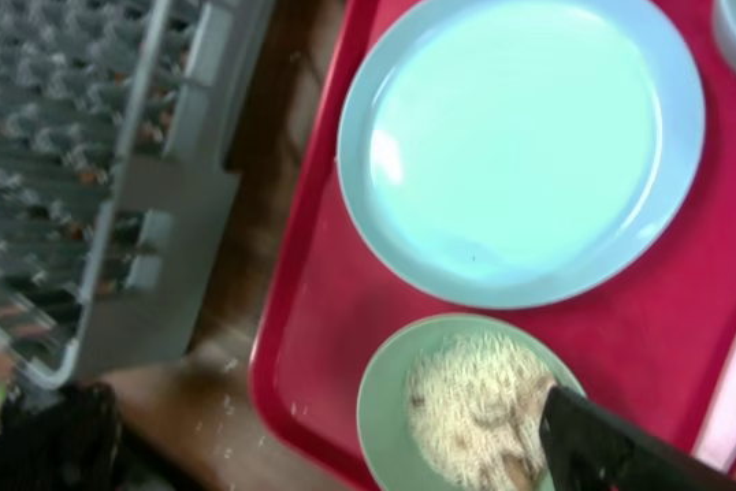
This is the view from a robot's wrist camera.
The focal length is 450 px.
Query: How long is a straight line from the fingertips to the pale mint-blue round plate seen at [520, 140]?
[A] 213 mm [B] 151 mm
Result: [A] 213 mm
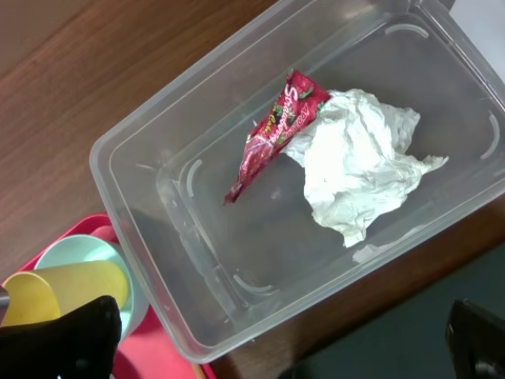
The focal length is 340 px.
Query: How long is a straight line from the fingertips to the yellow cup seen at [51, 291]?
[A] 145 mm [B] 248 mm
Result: [B] 248 mm
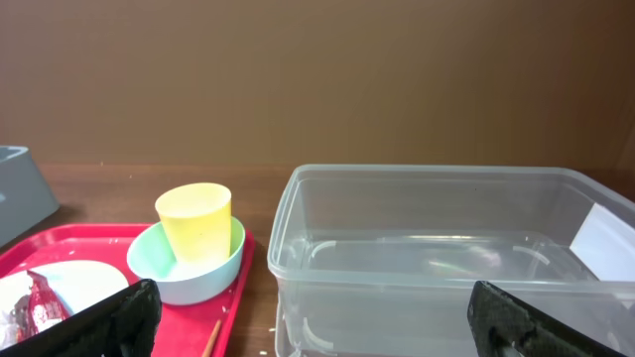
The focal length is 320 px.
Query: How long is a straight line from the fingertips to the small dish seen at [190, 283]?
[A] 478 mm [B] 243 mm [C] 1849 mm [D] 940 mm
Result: [B] 243 mm
